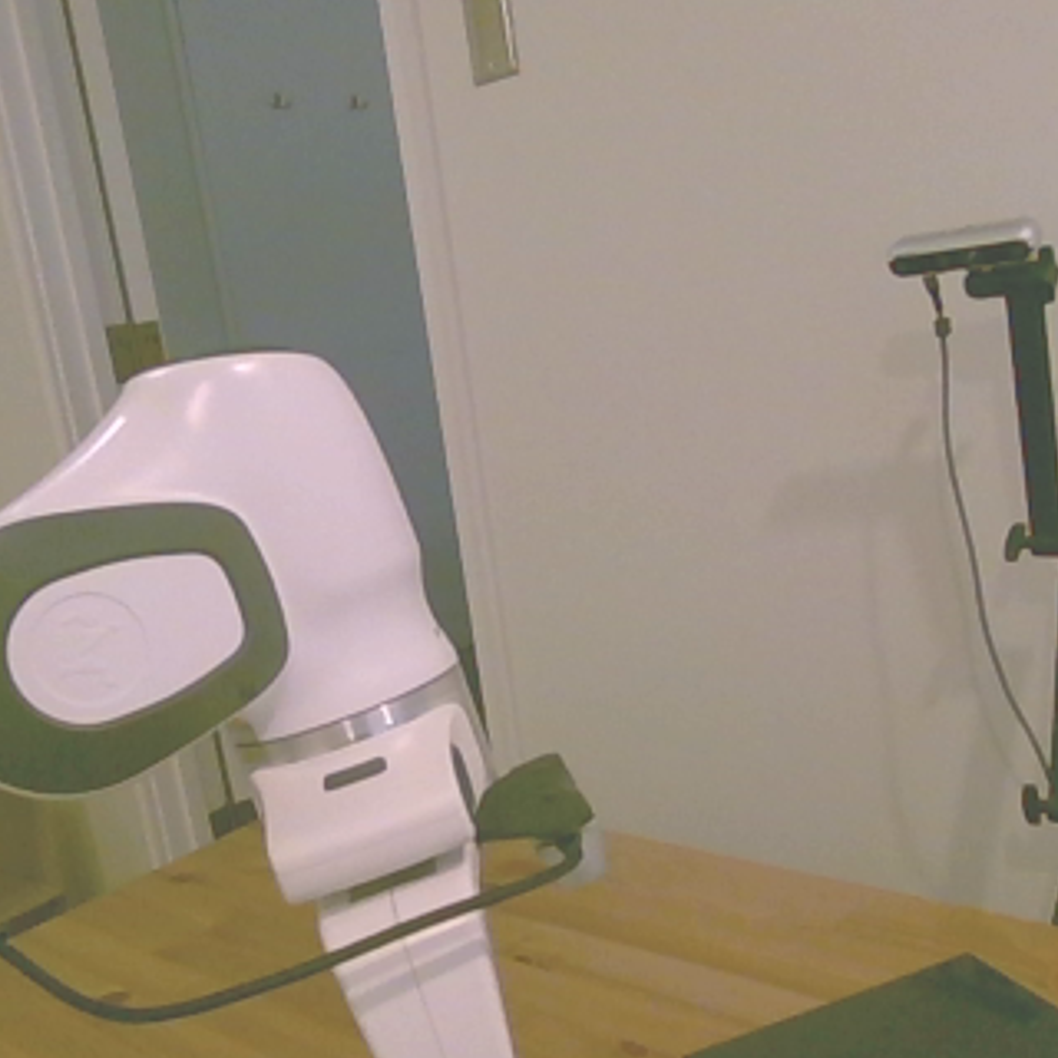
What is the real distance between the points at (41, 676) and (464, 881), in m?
0.140
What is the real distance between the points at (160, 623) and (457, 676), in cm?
11.5
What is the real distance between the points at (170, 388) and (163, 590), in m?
0.075
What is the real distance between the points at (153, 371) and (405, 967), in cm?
21.2
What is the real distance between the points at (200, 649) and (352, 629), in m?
0.059
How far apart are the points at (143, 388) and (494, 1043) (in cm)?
24.0
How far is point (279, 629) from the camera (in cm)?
41.5
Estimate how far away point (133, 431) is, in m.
0.419
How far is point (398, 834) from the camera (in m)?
0.397
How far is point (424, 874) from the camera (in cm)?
40.4
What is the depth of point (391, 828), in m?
0.398
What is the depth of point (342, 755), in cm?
43.6
